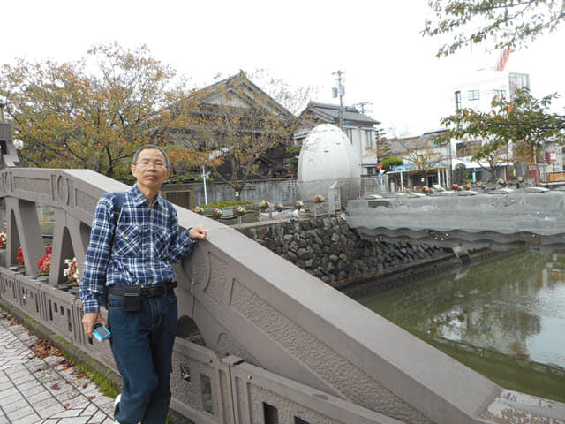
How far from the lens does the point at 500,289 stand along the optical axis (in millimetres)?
13023

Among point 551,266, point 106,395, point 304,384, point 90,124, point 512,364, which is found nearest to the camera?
point 304,384

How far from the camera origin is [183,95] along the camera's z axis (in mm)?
14750

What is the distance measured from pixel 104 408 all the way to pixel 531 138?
6.75 metres

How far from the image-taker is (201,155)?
16484 mm

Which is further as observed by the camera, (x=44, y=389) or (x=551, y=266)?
(x=551, y=266)

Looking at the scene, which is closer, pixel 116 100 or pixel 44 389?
pixel 44 389

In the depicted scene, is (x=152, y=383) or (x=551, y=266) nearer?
(x=152, y=383)

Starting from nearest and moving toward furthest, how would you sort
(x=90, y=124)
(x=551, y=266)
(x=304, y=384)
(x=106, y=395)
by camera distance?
(x=304, y=384) < (x=106, y=395) < (x=90, y=124) < (x=551, y=266)

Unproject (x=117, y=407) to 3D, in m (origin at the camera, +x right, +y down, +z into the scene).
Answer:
(-1.08, 1.28, 2.52)

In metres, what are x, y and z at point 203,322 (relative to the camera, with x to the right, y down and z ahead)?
(-0.59, 0.82, 2.86)

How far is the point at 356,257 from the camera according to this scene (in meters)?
14.2

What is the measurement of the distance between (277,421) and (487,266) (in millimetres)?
17122

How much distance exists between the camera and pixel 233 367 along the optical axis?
2422 millimetres

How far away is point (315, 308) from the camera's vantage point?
85.8 inches

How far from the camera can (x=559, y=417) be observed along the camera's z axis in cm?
163

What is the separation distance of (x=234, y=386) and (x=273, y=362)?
29cm

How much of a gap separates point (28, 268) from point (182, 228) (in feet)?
13.9

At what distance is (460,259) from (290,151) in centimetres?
1196

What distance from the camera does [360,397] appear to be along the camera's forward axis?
201cm

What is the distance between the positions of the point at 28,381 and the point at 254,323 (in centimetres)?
288

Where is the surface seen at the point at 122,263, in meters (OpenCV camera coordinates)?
(-0.98, 0.32, 2.36)

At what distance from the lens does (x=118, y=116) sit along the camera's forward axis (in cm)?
1313
